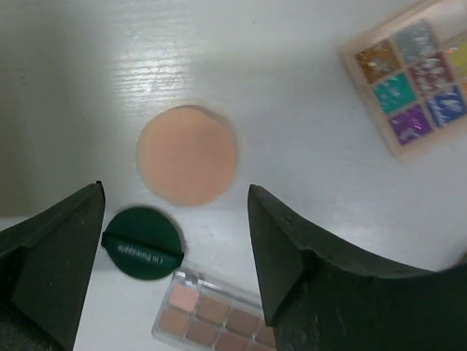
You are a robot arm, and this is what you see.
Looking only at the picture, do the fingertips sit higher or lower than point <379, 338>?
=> In the picture, the fingertips appear higher than point <379, 338>.
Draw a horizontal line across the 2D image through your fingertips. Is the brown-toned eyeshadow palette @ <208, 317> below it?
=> Yes.
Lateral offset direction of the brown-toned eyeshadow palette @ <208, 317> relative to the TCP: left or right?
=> I'm going with right.
